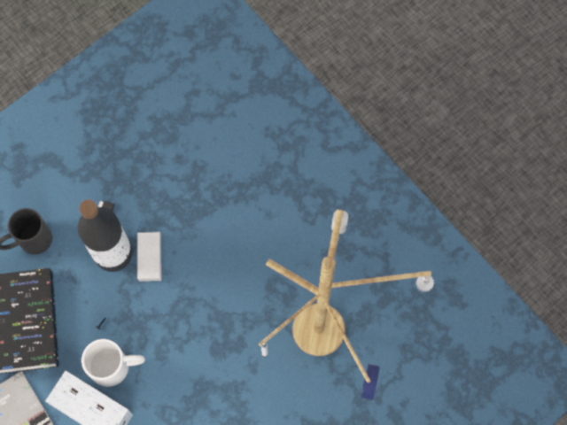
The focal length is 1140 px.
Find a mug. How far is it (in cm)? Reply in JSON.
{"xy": [27, 232], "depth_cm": 225.0}
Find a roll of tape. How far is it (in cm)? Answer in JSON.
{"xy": [371, 383], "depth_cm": 184.5}
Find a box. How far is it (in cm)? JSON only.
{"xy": [86, 403], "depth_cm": 208.0}
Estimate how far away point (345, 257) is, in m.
2.239
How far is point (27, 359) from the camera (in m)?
2.145
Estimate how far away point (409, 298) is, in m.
2.214
